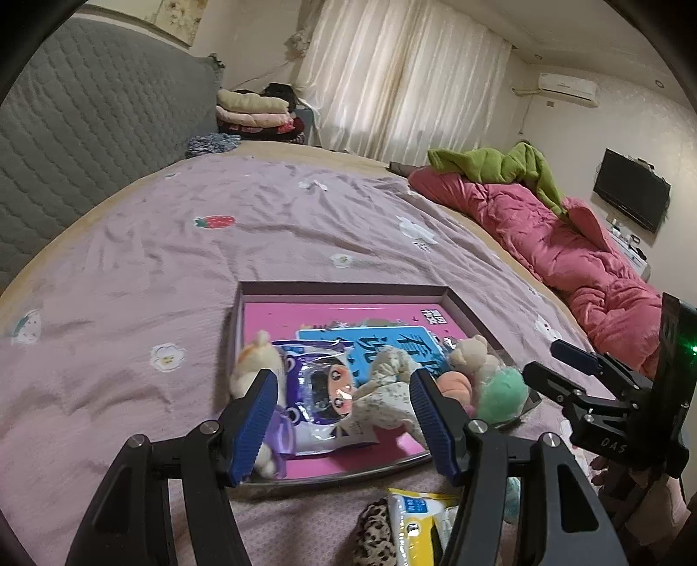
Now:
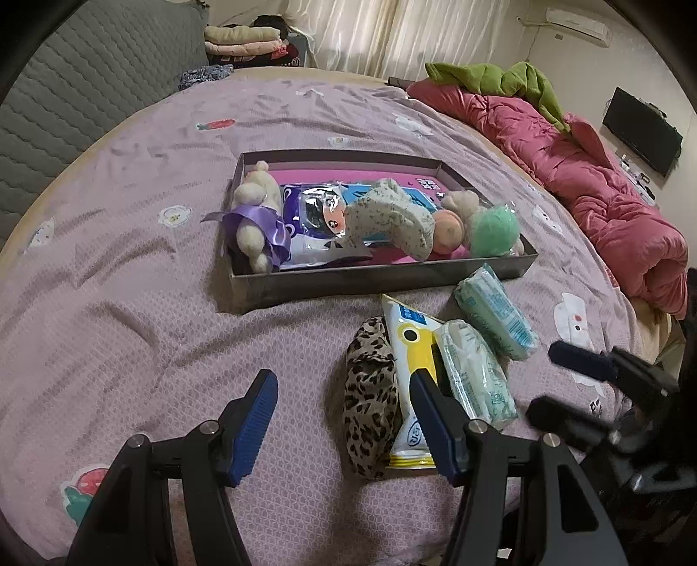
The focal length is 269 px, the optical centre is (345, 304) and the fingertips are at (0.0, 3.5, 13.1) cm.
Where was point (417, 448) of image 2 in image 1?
out of view
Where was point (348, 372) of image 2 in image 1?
[353, 555]
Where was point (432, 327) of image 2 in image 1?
[433, 511]
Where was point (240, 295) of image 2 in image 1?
[249, 492]
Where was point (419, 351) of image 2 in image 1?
[420, 546]
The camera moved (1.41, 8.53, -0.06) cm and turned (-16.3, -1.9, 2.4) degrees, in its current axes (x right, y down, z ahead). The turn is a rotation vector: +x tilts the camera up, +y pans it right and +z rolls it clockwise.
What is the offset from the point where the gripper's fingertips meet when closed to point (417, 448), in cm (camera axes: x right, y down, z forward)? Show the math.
Match in image 1: out of view, so can't triangulate
Depth by eye ~ 12.3 cm
Right of the camera ~ 3.8 cm
Down from the camera ~ 7.5 cm
From the fingertips = (right, down, depth) - fingertips = (3.8, 7.5, 12.3) - (0.0, 3.5, 13.1) = (3.8, 4.0, -0.8) cm
If I closed now, would that point be between the fingertips? no
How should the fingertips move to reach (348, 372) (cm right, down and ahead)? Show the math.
Match in image 1: (353, 555)
Lens distortion: too large to triangulate
Depth by eye ~ 13.8 cm
Right of the camera = (x - centre x) * depth / focal length = (348 - 345) * 13.8 / 269 = 0.2 cm
Down from the camera = (y - centre y) * depth / focal length = (372 - 304) * 13.8 / 269 = 3.5 cm
From the fingertips = (right, down, depth) - fingertips = (0.2, 3.5, 13.8) - (0.0, 3.5, 13.1) = (0.2, 0.0, 0.7) cm
If I closed now, would that point be between the fingertips? maybe
